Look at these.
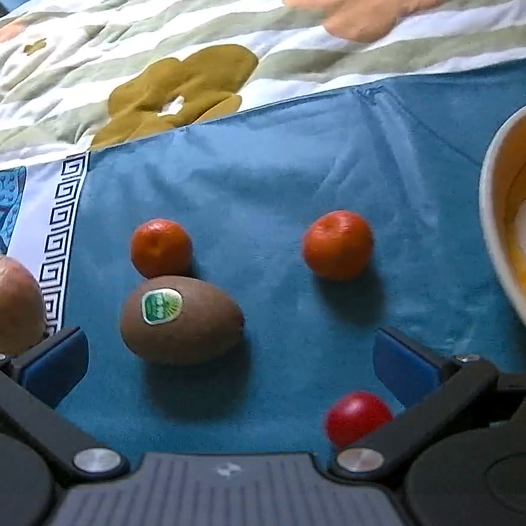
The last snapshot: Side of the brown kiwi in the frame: left.
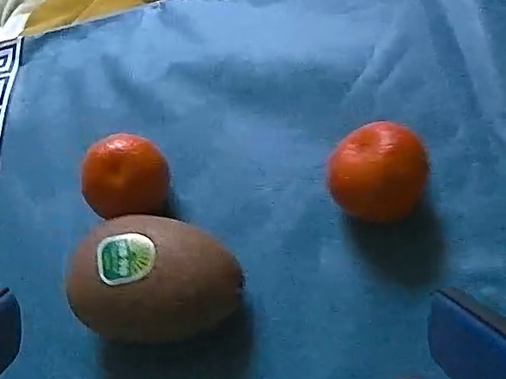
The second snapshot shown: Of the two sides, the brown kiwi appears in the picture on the left.
